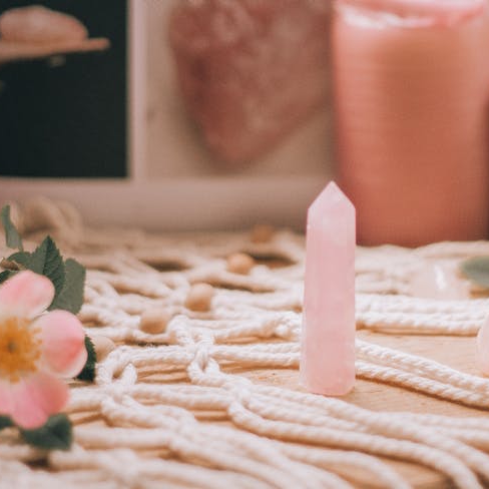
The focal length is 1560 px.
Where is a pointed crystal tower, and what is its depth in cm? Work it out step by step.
Position in the image: (329, 297)
Edge pixels: (329, 395), (333, 182)
Span in the image = sqrt((333 - 329)**2 + (395 - 182)**2) = 213 px
True span ~ 7.9 cm
Depth = focal length * true span / span in the image = 1560 * 7.9 / 213 = 57.9 cm
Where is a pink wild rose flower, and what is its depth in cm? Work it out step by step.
Position in the image: (23, 351)
Edge pixels: (17, 275), (31, 427)
Span in the image = sqrt((31 - 17)**2 + (427 - 275)**2) = 153 px
True span ~ 5.2 cm
Depth = focal length * true span / span in the image = 1560 * 5.2 / 153 = 53.0 cm
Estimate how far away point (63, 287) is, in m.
0.575
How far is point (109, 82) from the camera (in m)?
0.763
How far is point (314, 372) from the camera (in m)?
0.582
